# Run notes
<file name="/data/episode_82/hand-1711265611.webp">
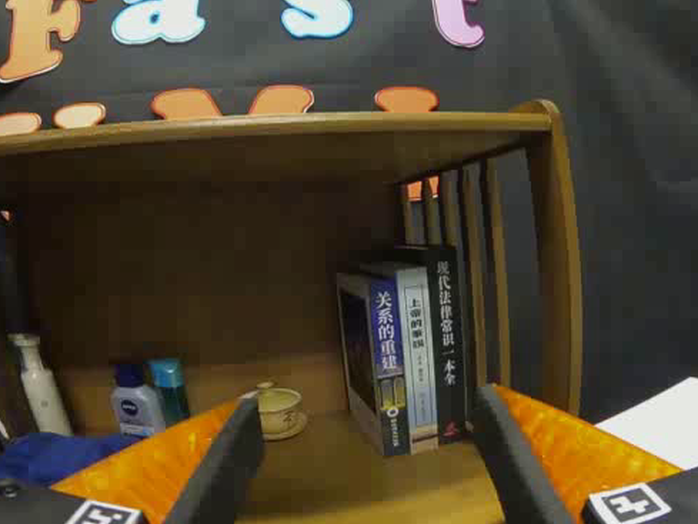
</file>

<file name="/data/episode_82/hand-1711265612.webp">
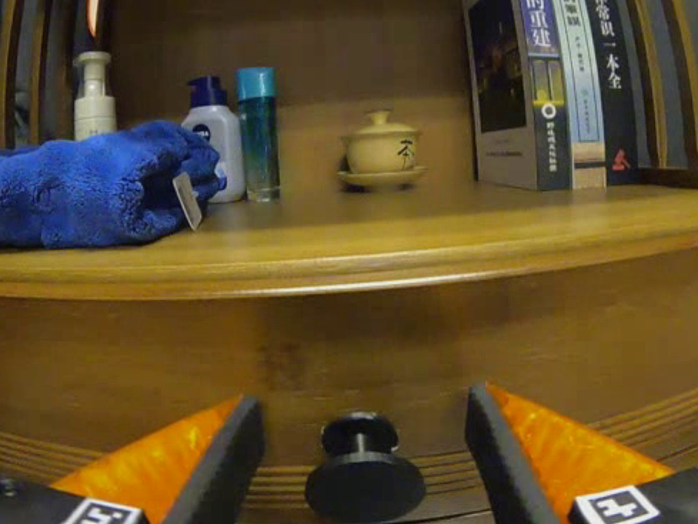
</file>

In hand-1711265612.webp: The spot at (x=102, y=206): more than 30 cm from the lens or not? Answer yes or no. No
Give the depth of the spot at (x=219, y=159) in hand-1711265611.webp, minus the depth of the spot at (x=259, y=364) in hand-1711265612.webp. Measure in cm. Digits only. 22.0
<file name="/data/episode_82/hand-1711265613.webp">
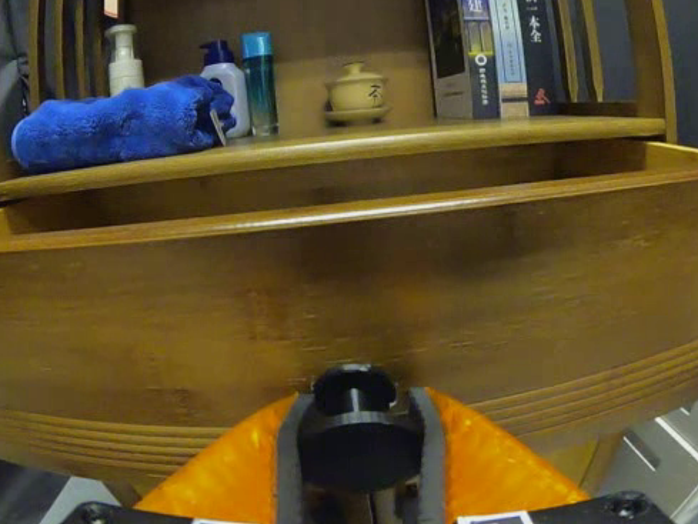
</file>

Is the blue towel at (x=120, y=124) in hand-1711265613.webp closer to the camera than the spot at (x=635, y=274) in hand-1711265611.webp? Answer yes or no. Yes
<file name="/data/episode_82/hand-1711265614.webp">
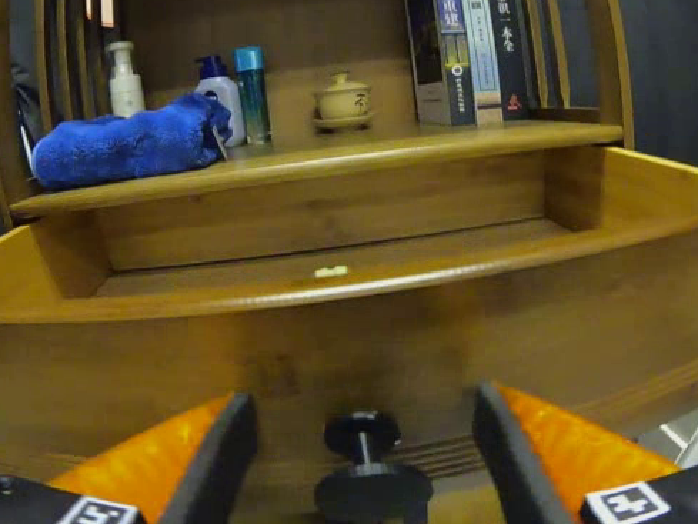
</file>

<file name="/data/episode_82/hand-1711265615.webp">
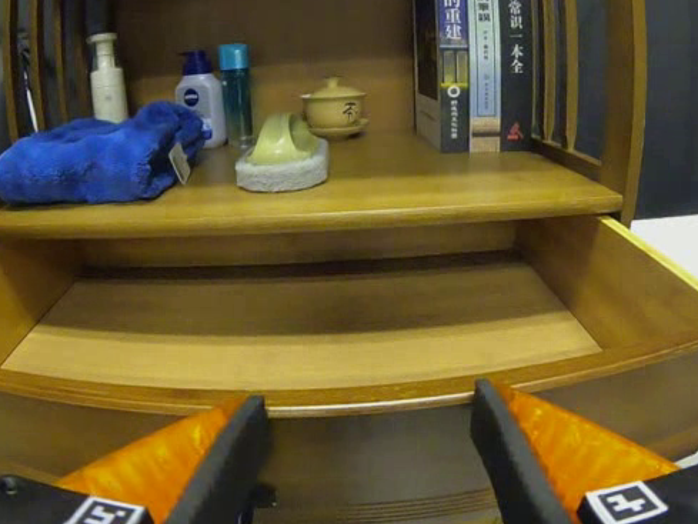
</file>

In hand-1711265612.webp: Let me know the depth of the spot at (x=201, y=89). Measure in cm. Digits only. 47.6
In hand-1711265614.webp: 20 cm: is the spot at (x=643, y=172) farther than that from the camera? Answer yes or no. Yes
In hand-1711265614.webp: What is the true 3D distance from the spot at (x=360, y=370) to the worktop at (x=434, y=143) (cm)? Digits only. 29.7
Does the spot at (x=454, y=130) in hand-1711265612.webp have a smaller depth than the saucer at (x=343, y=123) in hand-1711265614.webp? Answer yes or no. Yes
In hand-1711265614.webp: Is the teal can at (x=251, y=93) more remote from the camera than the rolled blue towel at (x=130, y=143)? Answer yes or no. Yes
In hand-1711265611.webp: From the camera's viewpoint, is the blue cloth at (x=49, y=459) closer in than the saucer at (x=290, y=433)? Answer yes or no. Yes
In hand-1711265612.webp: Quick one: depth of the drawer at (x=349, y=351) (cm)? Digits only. 18.1
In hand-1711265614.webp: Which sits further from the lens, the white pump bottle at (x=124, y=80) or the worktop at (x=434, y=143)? white pump bottle
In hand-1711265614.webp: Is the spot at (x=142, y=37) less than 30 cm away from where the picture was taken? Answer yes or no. No
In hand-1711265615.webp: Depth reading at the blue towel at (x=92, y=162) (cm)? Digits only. 36.0
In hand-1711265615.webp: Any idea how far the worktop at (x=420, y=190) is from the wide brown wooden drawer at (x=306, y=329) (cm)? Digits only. 18.0
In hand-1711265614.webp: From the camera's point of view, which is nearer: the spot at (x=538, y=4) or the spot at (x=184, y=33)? spot at (x=538, y=4)
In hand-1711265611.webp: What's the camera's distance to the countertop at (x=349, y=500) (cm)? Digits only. 49.7
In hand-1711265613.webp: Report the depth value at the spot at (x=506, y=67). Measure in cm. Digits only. 47.4
